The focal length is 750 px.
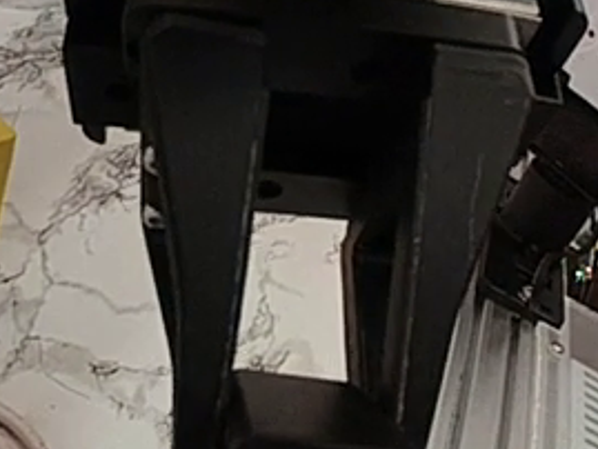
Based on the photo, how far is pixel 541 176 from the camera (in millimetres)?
532

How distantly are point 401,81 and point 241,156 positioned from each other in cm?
3.6

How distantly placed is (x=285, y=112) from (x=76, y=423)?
20.6cm

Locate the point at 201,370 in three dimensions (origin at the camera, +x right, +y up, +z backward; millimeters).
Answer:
(-14, -22, -110)

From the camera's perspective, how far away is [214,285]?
0.366 ft

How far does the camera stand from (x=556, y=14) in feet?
0.463

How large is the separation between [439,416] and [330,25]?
313mm

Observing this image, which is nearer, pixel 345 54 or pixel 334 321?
pixel 345 54

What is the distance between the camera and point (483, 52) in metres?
0.125

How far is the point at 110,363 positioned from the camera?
1.098 feet

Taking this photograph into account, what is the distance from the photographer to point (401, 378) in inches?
4.61

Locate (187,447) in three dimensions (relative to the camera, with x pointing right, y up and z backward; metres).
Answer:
(-0.016, -0.034, -0.109)

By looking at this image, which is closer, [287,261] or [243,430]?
[243,430]

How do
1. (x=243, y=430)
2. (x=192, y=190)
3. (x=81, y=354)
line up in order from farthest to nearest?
(x=81, y=354) → (x=192, y=190) → (x=243, y=430)

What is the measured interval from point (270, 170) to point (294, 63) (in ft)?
0.120

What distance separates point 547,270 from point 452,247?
1.485ft

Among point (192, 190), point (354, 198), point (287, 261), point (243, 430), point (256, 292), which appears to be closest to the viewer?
point (243, 430)

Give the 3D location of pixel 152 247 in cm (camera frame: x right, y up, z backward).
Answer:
(-3.1, -0.5, -15.5)

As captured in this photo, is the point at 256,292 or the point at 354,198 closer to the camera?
the point at 354,198

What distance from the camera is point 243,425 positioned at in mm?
93

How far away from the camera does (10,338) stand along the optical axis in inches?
12.60

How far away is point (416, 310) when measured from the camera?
0.386 feet

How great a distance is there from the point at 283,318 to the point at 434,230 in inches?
11.57
